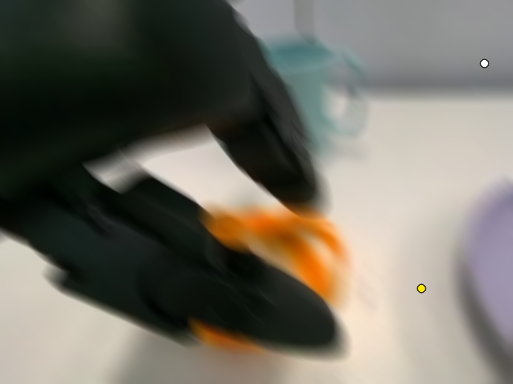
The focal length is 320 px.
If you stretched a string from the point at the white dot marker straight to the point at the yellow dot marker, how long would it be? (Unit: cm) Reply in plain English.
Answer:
Close to 33.7 cm.
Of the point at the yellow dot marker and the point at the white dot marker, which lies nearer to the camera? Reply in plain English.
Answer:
The point at the yellow dot marker, it seems.
